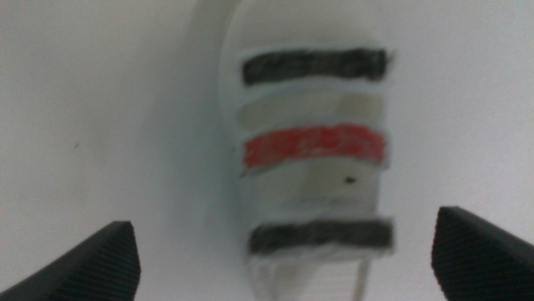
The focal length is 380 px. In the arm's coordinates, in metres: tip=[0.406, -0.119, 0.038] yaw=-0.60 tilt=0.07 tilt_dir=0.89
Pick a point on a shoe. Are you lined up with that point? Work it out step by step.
Shoe: at (316, 155)
Where the gripper would land: (283, 243)
Error right in the picture ≈ 0.009 m
Error up in the picture ≈ 0.031 m
Picture right, in the arm's axes = (cos(yaw), sin(yaw)) = (cos(-0.60), sin(-0.60)) = (0.825, -0.565)
Picture up, in the arm's axes = (-sin(yaw), cos(yaw)) = (0.565, 0.825)
Move = error right × picture right + error up × picture up = 0.009 × (0.825, -0.565) + 0.031 × (0.565, 0.825) = (0.025, 0.020) m
Target = tip + move = (0.406, -0.119) + (0.025, 0.020) = (0.431, -0.099) m
Distance to move = √(0.025² + 0.020²) = 0.032 m
Lined up (within 0.02 m)? 0.032 ≥ 0.02, so no
